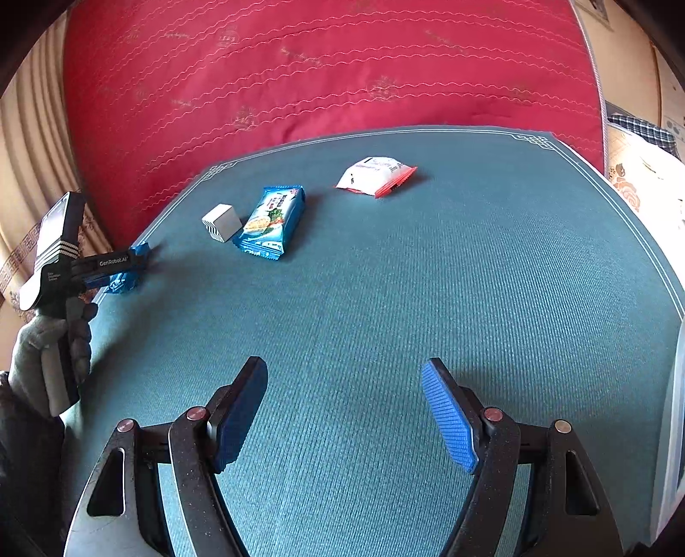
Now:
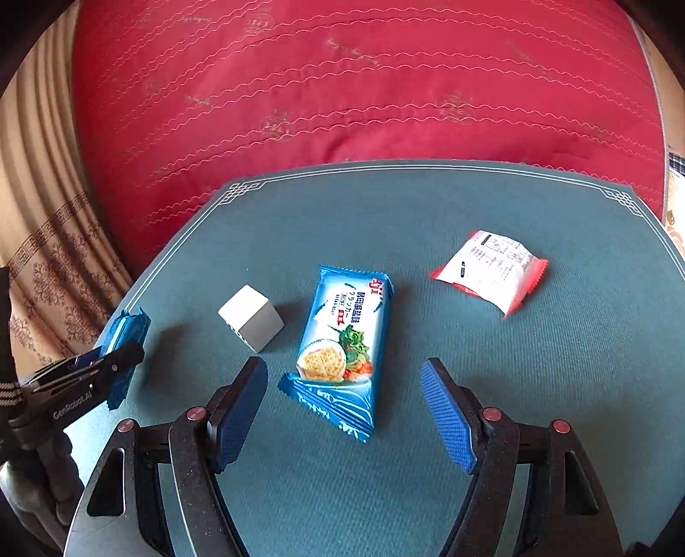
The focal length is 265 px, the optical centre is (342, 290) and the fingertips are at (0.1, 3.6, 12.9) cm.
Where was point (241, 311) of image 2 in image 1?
[214, 214]
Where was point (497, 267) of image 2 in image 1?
[371, 170]
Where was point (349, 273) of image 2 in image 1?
[280, 189]
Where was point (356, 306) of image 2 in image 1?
[280, 200]
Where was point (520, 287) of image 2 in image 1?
[388, 180]
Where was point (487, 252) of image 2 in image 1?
[366, 165]
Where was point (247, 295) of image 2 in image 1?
[218, 207]
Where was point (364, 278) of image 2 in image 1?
[287, 189]
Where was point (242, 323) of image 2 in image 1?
[213, 219]
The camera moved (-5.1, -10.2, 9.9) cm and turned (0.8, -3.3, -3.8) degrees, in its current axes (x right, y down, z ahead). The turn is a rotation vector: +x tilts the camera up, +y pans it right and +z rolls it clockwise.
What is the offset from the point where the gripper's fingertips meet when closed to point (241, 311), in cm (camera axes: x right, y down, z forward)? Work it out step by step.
Same point in image 1: (214, 214)
Lens distortion: too large to triangulate
Estimated depth ≈ 16.9 cm
Right of the camera ≈ -6.8 cm
Down from the camera ≈ 1.4 cm
Offset = (right, down, depth) - fingertips = (-6.8, 1.4, 16.9) - (0.1, 3.6, 12.9) = (-6.9, -2.2, 4.0) cm
Between the fingers? no
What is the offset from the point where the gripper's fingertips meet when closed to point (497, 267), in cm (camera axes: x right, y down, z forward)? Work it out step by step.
Same point in image 1: (371, 170)
Lens distortion: too large to triangulate
Estimated depth ≈ 15.3 cm
Right of the camera ≈ 10.2 cm
Down from the camera ≈ -1.5 cm
Offset = (right, down, depth) - fingertips = (10.2, -1.5, 15.3) - (0.1, 3.6, 12.9) = (10.1, -5.1, 2.4) cm
Between the fingers? no
